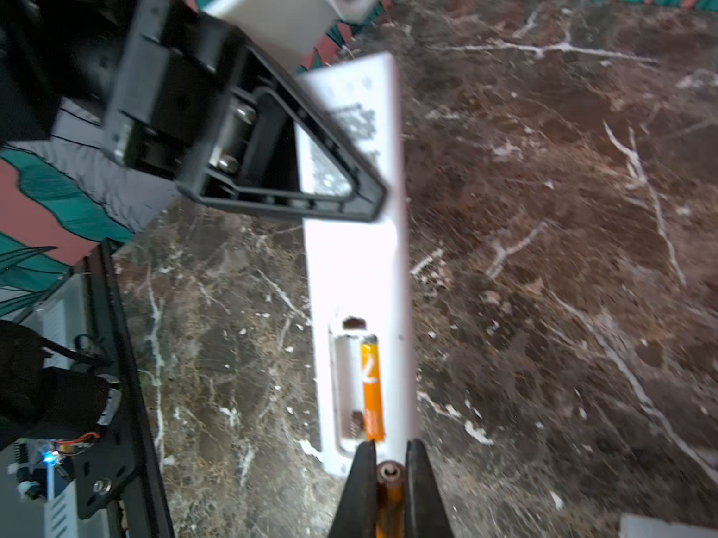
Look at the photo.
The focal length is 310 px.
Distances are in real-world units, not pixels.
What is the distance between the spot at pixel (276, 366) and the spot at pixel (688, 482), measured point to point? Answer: 31.7 cm
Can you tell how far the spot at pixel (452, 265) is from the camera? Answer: 28.9 cm
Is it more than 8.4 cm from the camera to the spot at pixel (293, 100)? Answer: Yes
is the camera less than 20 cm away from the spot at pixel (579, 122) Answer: No
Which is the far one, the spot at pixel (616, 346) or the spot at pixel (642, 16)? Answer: The spot at pixel (642, 16)
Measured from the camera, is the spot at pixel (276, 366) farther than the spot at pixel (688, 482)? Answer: Yes
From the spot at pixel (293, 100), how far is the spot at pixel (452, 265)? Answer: 20.0 cm
